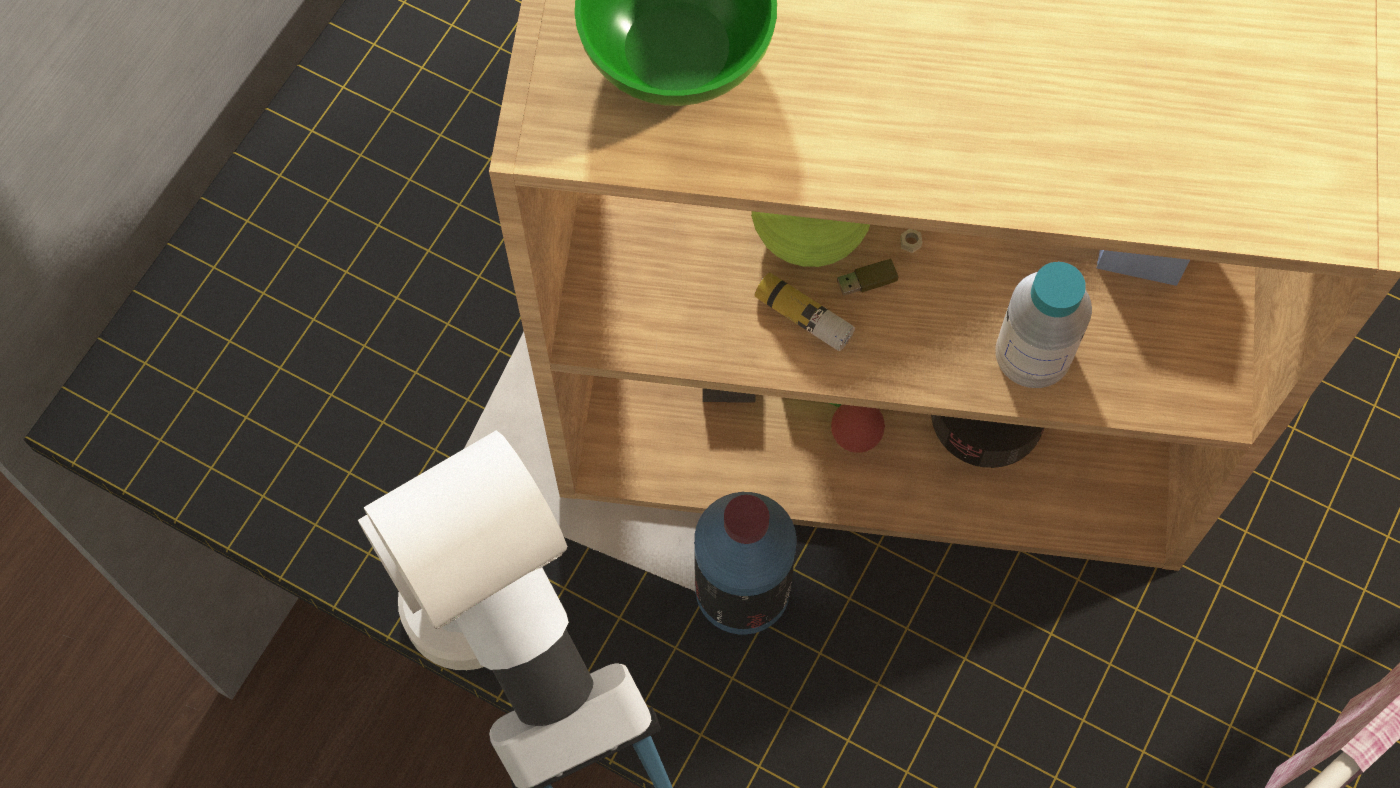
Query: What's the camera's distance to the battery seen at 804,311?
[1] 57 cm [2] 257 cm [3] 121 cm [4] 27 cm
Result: 3
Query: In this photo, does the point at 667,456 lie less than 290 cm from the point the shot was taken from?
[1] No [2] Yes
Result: 2
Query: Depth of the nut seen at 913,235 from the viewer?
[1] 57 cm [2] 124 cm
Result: 2
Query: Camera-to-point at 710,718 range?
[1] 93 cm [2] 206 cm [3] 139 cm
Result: 3
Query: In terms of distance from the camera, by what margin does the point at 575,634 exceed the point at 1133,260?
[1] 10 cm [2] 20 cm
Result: 2
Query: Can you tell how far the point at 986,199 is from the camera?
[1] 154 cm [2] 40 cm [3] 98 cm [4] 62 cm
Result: 3
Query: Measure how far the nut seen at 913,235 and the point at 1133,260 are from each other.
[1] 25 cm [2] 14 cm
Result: 2
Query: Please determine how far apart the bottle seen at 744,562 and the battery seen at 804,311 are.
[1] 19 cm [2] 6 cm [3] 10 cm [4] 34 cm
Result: 1
